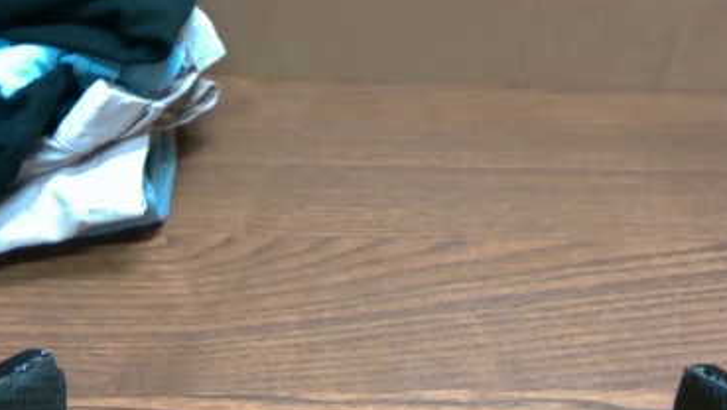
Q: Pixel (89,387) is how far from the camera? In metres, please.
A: 0.302 m
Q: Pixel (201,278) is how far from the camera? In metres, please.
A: 0.368 m
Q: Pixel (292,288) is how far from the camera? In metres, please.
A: 0.366 m
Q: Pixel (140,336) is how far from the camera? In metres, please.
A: 0.330 m
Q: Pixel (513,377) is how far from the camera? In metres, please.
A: 0.321 m
